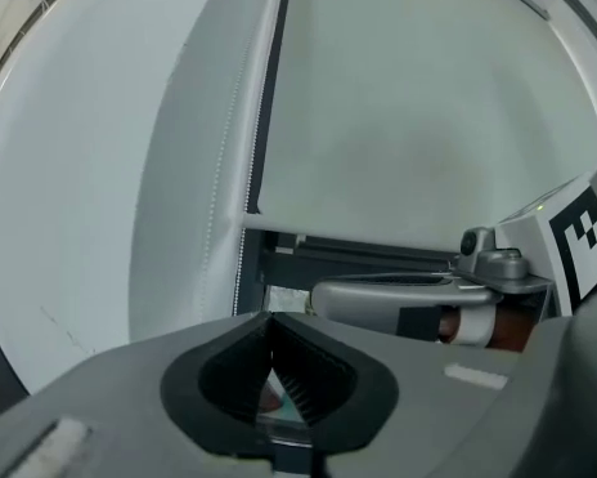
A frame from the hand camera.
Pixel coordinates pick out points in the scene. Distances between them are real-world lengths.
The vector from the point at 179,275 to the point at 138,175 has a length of 3.6 inches.
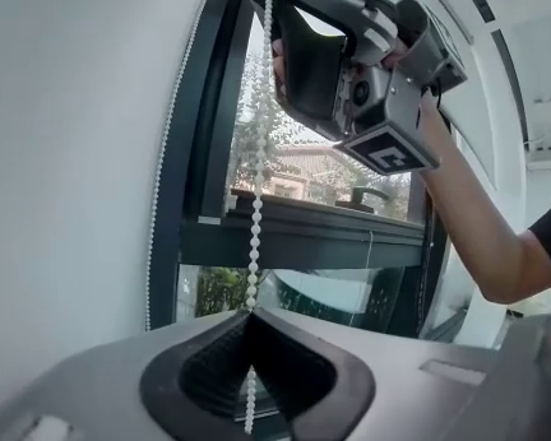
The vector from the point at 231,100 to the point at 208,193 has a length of 5.8 inches.
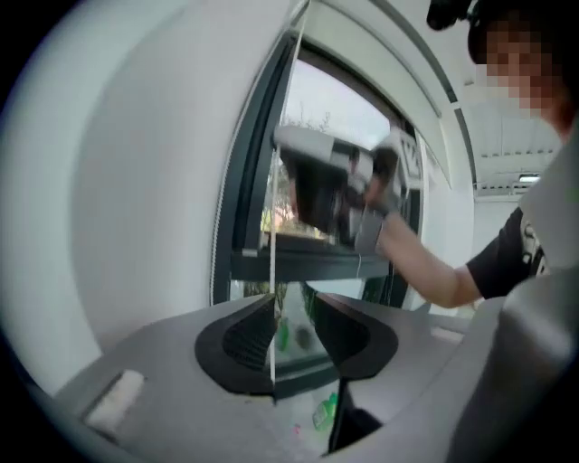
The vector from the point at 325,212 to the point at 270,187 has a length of 6.7 inches.
